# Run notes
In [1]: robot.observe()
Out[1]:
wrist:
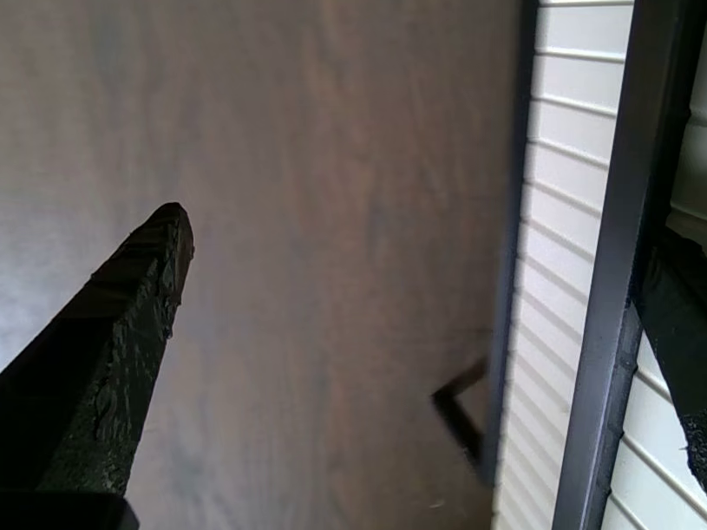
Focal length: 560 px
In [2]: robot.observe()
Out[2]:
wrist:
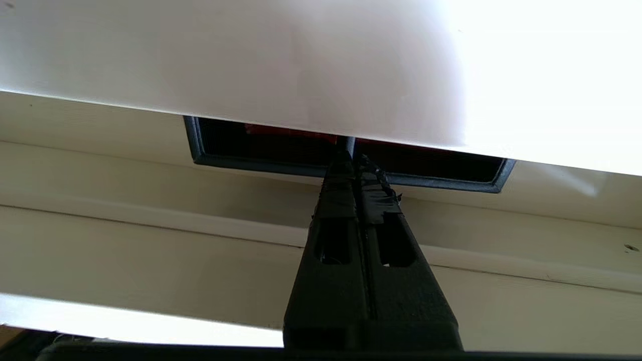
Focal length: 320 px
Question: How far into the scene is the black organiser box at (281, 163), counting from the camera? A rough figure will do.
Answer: ~156 mm.

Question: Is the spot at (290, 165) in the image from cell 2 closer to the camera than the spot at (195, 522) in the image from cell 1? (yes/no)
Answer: Yes.

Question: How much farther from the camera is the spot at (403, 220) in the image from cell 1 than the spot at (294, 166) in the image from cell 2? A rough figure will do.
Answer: 257 mm.

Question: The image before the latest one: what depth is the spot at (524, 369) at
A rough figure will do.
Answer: ~322 mm.

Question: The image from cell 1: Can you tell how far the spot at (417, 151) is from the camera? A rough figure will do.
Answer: ~393 mm.

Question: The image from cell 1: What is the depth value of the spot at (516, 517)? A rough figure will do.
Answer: ~345 mm.

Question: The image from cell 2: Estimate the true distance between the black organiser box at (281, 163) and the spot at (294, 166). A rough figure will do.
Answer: ~7 mm.

